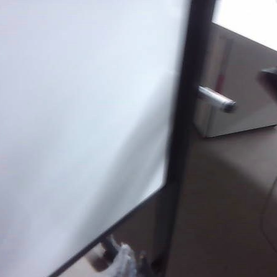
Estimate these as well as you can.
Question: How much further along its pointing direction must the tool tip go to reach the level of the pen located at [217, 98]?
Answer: Roughly 293 mm

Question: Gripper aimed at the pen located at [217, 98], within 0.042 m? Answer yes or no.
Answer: No

